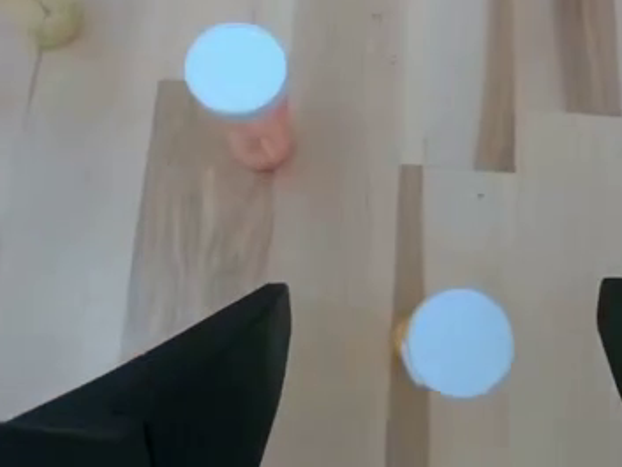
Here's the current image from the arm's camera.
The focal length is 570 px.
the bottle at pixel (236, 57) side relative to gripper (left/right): Left.
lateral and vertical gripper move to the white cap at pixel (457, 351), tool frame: Right by 6 millimetres, down by 25 millimetres.
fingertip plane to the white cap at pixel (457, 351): 22 millimetres.
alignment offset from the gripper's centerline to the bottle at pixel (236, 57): Left by 50 millimetres, up by 41 millimetres.
